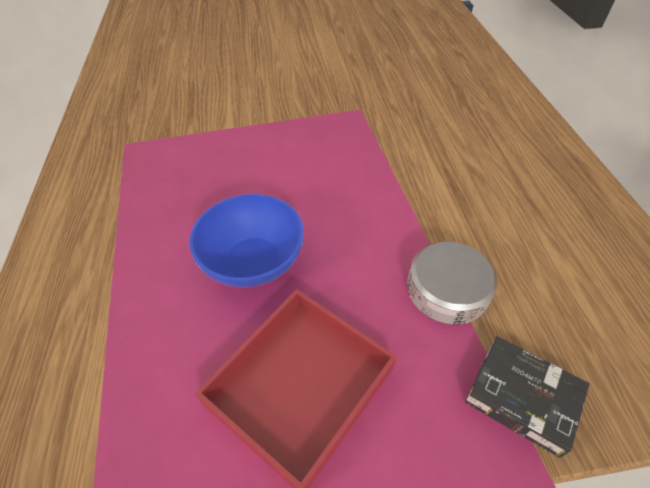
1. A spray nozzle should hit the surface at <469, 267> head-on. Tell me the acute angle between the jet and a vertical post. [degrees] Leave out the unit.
0
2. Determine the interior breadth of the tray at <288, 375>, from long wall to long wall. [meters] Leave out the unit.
0.109
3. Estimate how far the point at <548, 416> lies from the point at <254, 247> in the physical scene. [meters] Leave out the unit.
0.327
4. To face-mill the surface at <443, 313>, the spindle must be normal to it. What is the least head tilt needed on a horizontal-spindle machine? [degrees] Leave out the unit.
0
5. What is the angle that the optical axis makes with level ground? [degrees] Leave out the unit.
51
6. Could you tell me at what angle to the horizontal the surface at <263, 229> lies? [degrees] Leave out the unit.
40
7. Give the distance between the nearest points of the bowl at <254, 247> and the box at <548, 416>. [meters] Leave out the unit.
0.201
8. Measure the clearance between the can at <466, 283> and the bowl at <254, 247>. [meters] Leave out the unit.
0.114
